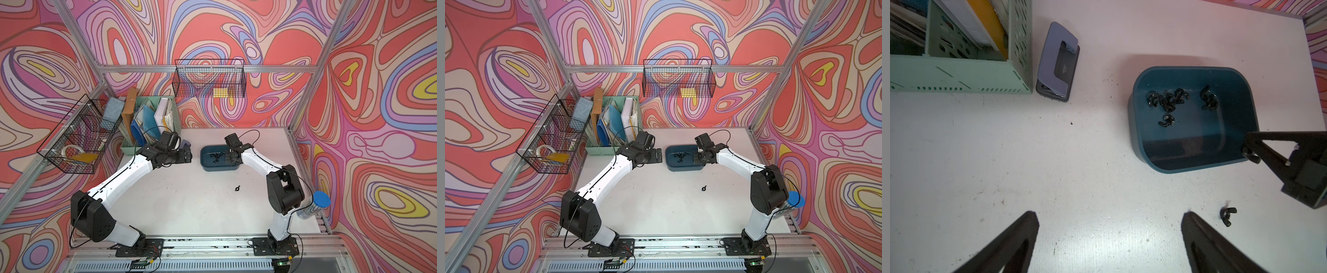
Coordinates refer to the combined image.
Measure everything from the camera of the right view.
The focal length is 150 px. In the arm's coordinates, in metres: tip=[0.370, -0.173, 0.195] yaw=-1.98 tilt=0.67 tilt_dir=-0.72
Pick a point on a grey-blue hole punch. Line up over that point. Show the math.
Grey-blue hole punch: pixel (1058, 82)
Where the gripper would land: (1084, 182)
Gap right in the picture: about -0.049 m
Gap up in the picture: about 0.150 m
Picture right, in the arm's axes = (cos(yaw), sin(yaw)) = (cos(-1.98), sin(-1.98)) = (-0.398, -0.917)
Picture up, in the arm's axes = (-sin(yaw), cos(yaw)) = (0.917, -0.398)
Move = gap right * picture right + gap up * picture up = -0.049 * (-0.398, -0.917) + 0.150 * (0.917, -0.398) = (0.157, -0.015) m
New position = tip + move = (0.370, -0.173) + (0.157, -0.015) = (0.527, -0.188) m
Distance to move = sqrt(0.157^2 + (-0.015)^2) = 0.158 m
Lined up already (within 0.02 m)? 0.158 >= 0.02, so no
